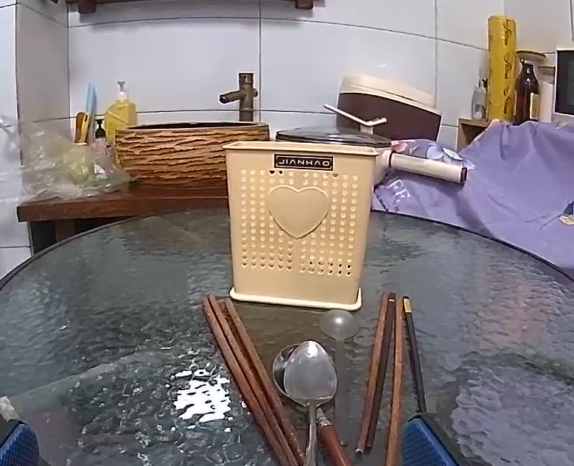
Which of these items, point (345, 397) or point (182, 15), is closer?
point (345, 397)

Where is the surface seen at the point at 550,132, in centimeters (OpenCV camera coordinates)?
(70.5, -28.2, 103.7)

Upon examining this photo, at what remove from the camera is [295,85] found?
4.500 feet

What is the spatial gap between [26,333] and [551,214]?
1.001m

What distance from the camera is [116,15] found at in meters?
1.216

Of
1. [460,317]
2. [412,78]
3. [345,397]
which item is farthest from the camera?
[412,78]

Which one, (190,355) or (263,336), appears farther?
(263,336)

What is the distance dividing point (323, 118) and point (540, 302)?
1.037 metres

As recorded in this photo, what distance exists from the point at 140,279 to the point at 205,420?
0.880ft

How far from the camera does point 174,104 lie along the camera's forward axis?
1325 millimetres

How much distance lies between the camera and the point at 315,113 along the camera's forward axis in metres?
1.405

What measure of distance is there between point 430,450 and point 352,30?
1452 mm

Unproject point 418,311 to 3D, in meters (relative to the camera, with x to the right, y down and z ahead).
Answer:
(0.137, 0.078, 0.451)

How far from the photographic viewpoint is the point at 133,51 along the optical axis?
125.8 cm

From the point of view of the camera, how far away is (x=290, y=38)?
1328mm

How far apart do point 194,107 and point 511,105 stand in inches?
39.60

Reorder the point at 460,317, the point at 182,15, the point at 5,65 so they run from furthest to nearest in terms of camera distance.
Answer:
the point at 182,15 → the point at 5,65 → the point at 460,317

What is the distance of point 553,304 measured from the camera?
48.7cm

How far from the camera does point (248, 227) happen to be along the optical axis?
17.06 inches

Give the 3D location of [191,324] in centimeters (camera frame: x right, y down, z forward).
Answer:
(-8.8, 8.4, 40.6)

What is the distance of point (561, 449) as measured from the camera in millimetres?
247

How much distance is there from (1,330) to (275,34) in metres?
1.218

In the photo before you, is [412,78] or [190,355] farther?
[412,78]
